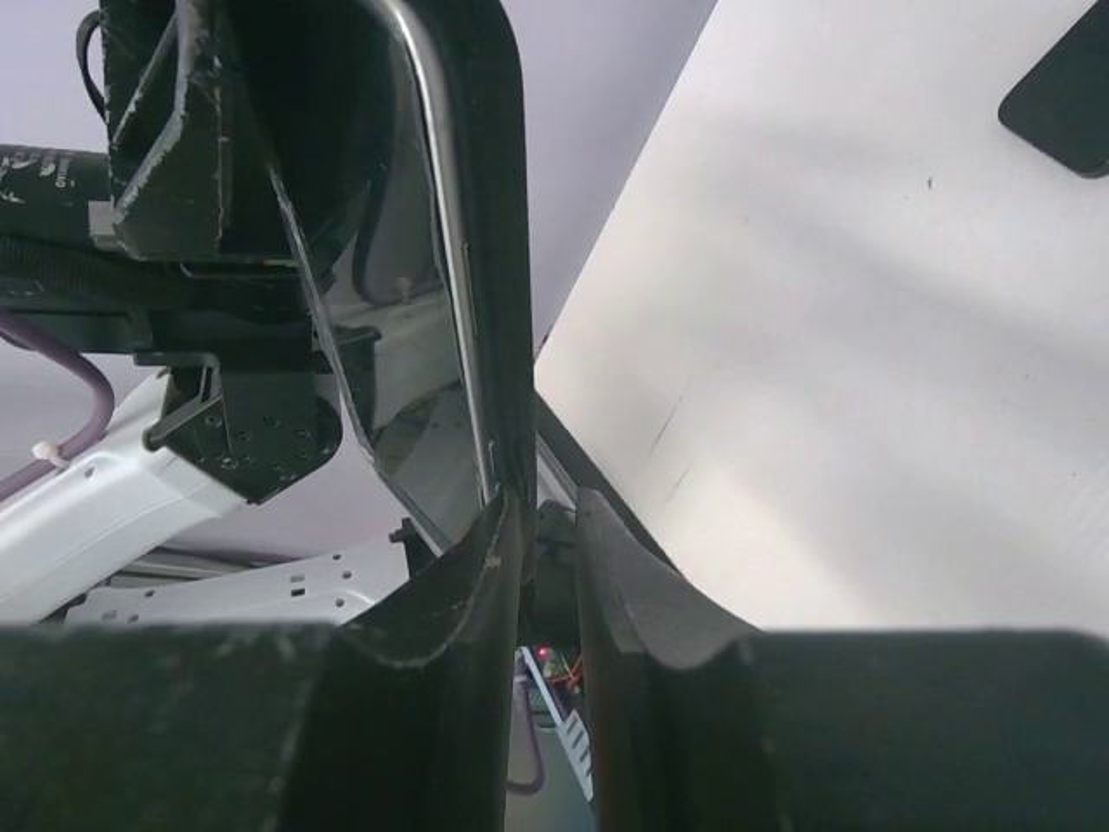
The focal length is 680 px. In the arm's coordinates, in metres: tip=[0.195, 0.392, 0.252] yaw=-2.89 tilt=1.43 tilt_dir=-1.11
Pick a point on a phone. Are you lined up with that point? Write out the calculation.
Phone: pixel (1057, 108)
Going straight down, the gripper lands at: (1029, 613)
Error right in the picture ≈ 0.074 m
Error up in the picture ≈ 0.215 m
Picture right, in the arm's axes = (cos(yaw), sin(yaw)) = (cos(-2.89), sin(-2.89)) = (-0.969, -0.249)
Picture up, in the arm's axes = (-sin(yaw), cos(yaw)) = (0.249, -0.969)
Move = error right × picture right + error up × picture up = 0.074 × (-0.969, -0.249) + 0.215 × (0.249, -0.969) = (-0.018, -0.227) m
Target = tip + move = (0.195, 0.392) + (-0.018, -0.227) = (0.177, 0.165) m
Distance to move = √((-0.018)² + (-0.227)²) = 0.228 m
Lined up (within 0.02 m)? 0.228 ≥ 0.02, so no
